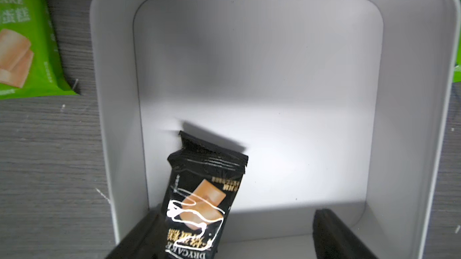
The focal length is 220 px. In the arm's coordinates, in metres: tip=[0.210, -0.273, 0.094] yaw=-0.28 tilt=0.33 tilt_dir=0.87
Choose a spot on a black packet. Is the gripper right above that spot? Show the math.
Black packet: pixel (200, 208)
Where the gripper would land: (221, 166)
Offset right in the image ≈ -0.014 m
Offset up in the image ≈ -0.023 m
Image right, in the arm's axes = (cos(yaw), sin(yaw)) = (cos(-0.28), sin(-0.28)) = (0.961, -0.276)
Image up, in the arm's axes = (-sin(yaw), cos(yaw)) = (0.276, 0.961)
Move = offset right · image right + offset up · image up = -0.014 · (0.961, -0.276) + (-0.023) · (0.276, 0.961) = (-0.020, -0.018) m
Target = tip + move = (0.210, -0.273) + (-0.020, -0.018) = (0.190, -0.291) m
Distance to move = √((-0.020)² + (-0.018)²) = 0.027 m
Lined up (within 0.02 m)? 0.027 ≥ 0.02, so no
